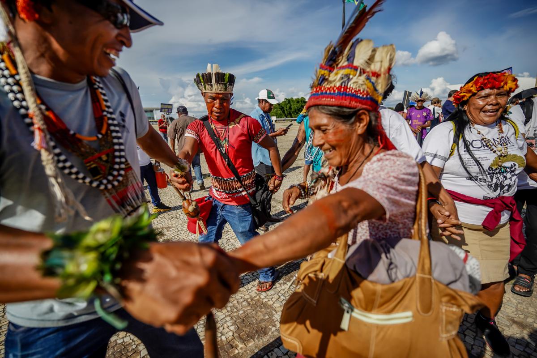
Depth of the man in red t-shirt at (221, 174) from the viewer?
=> 1.95m
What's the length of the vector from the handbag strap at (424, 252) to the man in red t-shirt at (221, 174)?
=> 1.32m
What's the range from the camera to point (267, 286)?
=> 2.03m
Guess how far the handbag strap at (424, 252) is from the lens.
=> 0.91m
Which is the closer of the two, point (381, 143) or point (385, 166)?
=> point (385, 166)
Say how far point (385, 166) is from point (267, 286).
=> 1.38m
